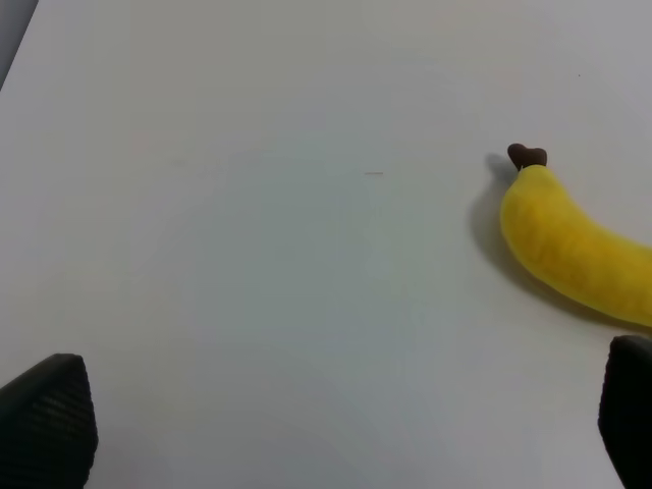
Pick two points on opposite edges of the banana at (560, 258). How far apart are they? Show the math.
Actual span ≈ 4.8 cm
Edge pixels: (541, 280), (594, 221)
Span in the image = √((594 − 541)² + (280 − 221)²) = 79 px
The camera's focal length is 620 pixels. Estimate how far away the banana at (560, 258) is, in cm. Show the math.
Distance = focal length × actual span ÷ span in the image = 620 × 4.8 ÷ 79 = 37.7 cm
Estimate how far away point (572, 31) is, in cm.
54.5
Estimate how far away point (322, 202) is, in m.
0.439
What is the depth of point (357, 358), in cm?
37.7
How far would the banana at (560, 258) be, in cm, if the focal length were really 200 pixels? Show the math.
Distance = focal length × actual span ÷ span in the image = 200 × 4.8 ÷ 79 = 12.2 cm
